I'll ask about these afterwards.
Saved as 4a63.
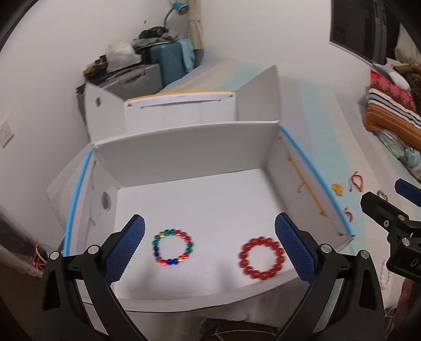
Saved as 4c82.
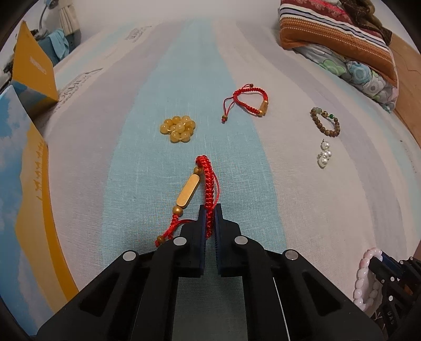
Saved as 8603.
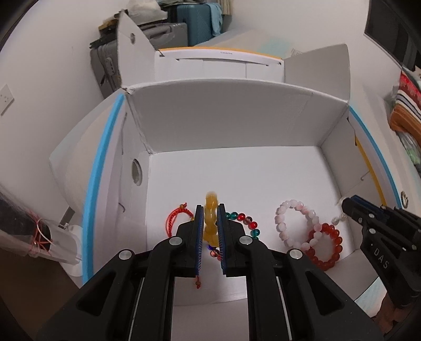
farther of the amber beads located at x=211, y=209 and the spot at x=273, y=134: the spot at x=273, y=134
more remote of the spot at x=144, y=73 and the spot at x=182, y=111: the spot at x=144, y=73
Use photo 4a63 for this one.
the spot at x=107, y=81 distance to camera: 21 inches
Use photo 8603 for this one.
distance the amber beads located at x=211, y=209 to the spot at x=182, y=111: 5 inches
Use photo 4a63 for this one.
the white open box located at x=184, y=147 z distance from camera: 10 inches
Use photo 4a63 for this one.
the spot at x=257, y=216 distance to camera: 11 inches
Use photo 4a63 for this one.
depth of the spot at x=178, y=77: 36 inches
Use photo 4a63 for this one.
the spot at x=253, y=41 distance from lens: 34 inches
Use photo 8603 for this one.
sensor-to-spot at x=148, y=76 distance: 10 inches
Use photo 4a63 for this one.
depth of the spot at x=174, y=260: 8 inches
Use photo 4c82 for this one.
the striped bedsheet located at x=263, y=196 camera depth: 5 inches
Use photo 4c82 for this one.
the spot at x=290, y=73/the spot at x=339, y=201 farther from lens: the spot at x=290, y=73
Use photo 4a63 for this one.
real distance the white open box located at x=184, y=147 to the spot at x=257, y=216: 7 inches
